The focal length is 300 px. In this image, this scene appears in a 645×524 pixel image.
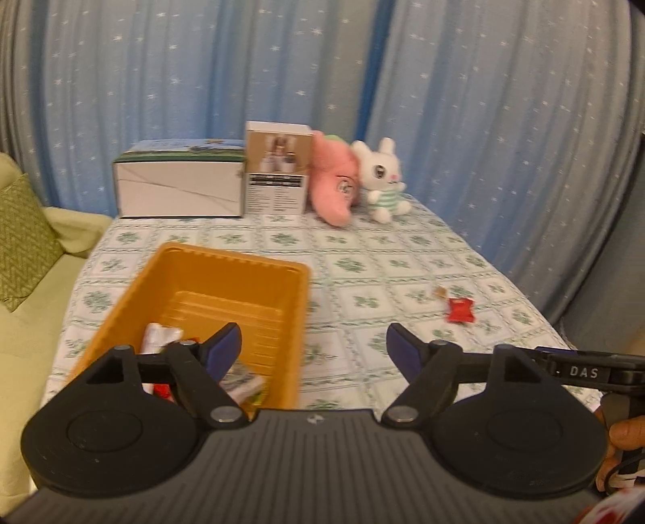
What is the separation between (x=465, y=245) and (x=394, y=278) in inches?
10.78

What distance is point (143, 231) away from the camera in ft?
1.701

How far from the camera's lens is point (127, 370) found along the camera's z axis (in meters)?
0.072

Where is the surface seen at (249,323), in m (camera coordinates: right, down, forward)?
(-0.087, 0.090, 0.386)

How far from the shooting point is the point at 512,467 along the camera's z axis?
1.43 inches

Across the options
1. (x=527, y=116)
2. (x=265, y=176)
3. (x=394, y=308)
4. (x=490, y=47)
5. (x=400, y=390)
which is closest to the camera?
(x=400, y=390)

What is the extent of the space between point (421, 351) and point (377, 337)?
311 millimetres

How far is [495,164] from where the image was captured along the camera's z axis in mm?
868

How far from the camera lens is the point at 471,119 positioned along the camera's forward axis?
0.809m

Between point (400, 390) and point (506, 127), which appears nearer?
point (400, 390)

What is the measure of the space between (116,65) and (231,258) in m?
0.880

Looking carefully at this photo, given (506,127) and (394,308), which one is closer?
(394,308)

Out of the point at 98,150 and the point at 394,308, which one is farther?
the point at 98,150

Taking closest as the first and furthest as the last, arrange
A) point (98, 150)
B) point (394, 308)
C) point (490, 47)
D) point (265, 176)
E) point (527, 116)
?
point (394, 308), point (265, 176), point (490, 47), point (527, 116), point (98, 150)

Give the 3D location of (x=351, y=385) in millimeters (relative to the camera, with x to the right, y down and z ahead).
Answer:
(43, 153, 328)

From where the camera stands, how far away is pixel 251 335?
1.219 ft

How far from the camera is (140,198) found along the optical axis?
0.532 meters

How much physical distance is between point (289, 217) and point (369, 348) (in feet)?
1.185

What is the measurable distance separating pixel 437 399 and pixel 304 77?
2.884ft

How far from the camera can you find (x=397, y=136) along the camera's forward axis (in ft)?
2.632

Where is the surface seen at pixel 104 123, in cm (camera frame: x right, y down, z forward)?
(-74.3, -46.6, 79.5)

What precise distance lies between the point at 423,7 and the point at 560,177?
33.18 inches

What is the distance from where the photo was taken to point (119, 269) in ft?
1.363
